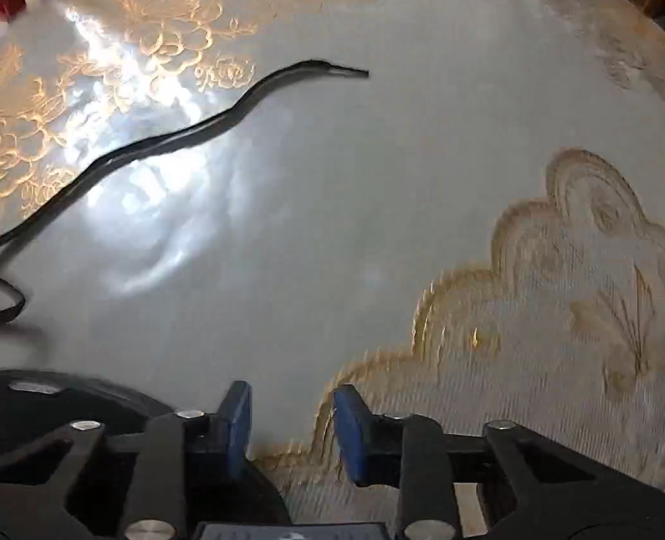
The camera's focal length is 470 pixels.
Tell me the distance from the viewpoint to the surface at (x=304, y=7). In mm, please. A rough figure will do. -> approx. 262 mm
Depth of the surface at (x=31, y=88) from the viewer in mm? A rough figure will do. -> approx. 217 mm
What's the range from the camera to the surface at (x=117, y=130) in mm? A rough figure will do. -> approx. 212 mm
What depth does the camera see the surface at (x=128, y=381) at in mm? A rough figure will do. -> approx. 171 mm
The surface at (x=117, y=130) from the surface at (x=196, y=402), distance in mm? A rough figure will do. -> approx. 138 mm
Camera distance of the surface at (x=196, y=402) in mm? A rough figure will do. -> approx. 172 mm
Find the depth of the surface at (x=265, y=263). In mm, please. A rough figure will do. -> approx. 197 mm
